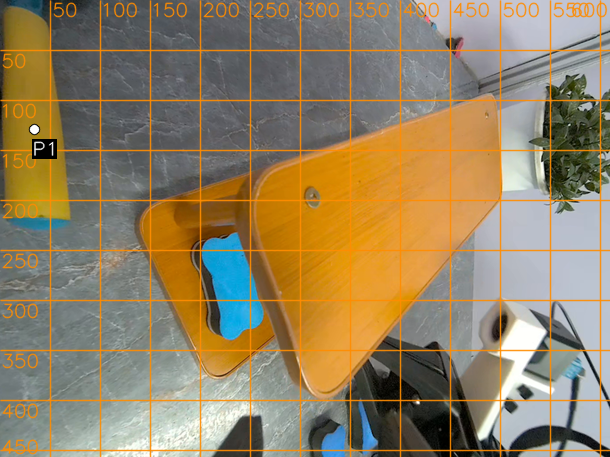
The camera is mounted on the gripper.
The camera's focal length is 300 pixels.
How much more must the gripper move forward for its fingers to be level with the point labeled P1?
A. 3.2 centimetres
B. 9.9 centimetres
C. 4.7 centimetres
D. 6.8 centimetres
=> B.
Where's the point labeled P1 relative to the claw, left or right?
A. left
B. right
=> A.
